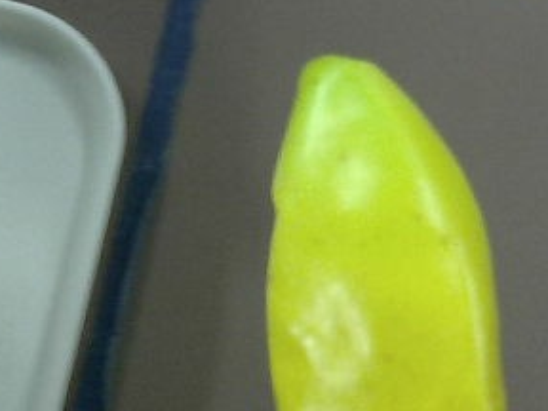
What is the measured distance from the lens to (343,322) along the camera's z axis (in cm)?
12.0

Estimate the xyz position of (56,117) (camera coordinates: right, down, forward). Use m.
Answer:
(-0.060, -0.025, 0.253)

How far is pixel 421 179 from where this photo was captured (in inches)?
4.76

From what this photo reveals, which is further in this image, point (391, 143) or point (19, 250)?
point (19, 250)

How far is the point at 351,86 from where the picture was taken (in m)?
0.126

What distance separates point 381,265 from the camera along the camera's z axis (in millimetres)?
120

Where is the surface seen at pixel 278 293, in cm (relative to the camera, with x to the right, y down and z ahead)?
(0.1, 1.2, 12.8)

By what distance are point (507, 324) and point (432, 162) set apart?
0.151 m

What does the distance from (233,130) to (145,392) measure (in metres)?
0.077

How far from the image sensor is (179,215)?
258 millimetres

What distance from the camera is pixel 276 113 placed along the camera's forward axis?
0.258 metres

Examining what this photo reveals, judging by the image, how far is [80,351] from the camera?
0.258m

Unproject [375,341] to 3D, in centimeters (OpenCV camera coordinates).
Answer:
(1.3, 1.8, 11.8)

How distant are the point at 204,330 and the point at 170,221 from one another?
32 mm

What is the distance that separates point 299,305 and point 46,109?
150mm

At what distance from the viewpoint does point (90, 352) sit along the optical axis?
10.14 inches

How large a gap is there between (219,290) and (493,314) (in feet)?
0.482

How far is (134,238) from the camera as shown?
0.258m
